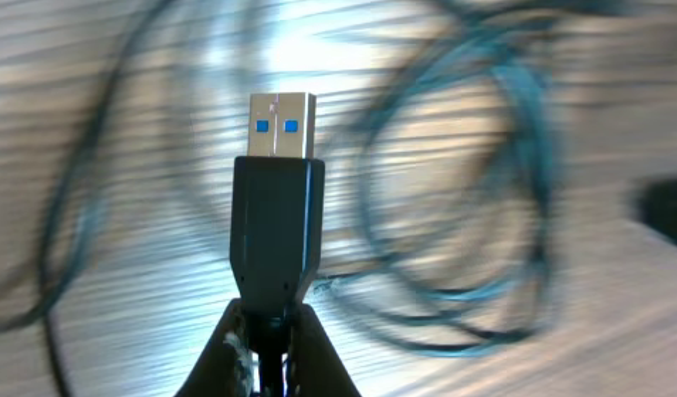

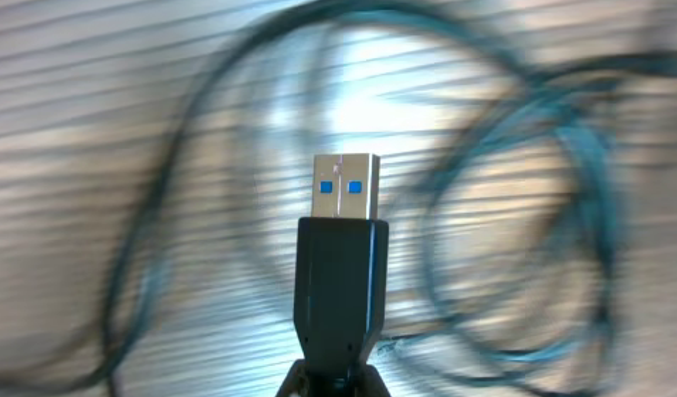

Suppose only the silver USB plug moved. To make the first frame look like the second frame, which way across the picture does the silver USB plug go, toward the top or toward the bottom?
Toward the bottom
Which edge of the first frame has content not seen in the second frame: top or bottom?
Bottom
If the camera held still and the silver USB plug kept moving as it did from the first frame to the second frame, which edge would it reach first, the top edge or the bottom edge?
The bottom edge
